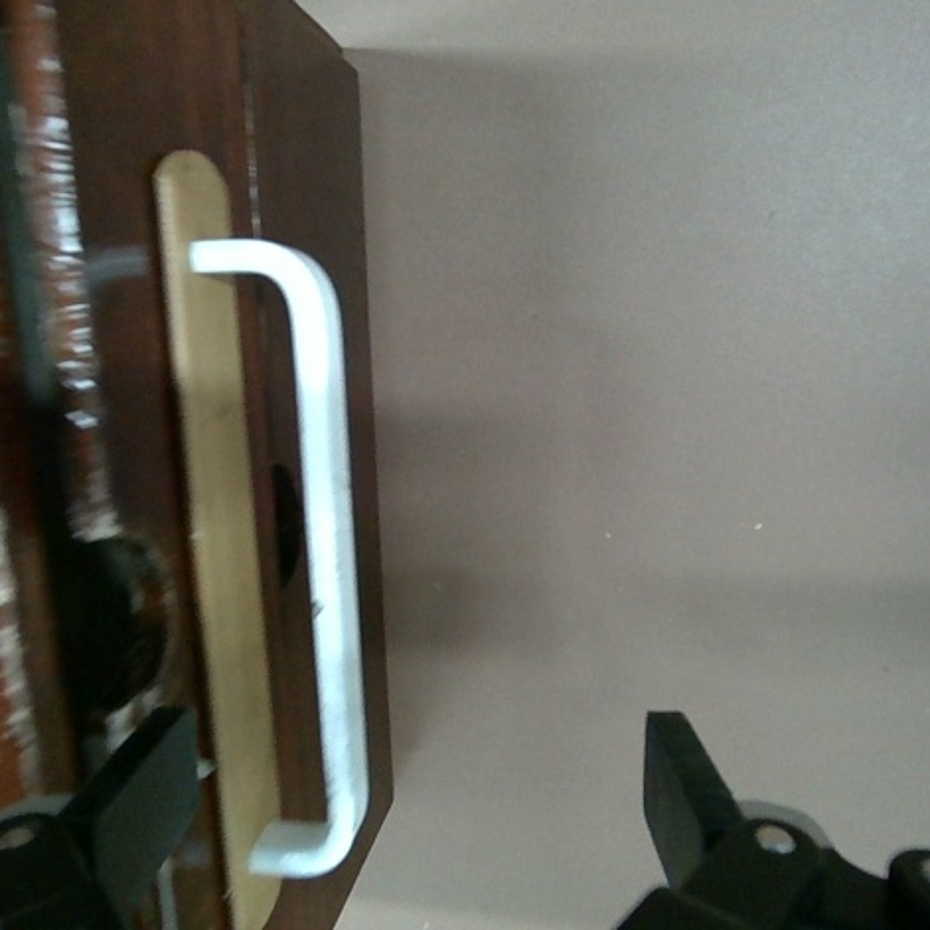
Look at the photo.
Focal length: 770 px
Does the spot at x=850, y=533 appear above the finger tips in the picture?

Yes.

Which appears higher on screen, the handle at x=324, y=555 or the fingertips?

The handle at x=324, y=555.

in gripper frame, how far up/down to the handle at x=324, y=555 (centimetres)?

Up 3.8 centimeters.

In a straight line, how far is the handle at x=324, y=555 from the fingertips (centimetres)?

~5.2 centimeters.

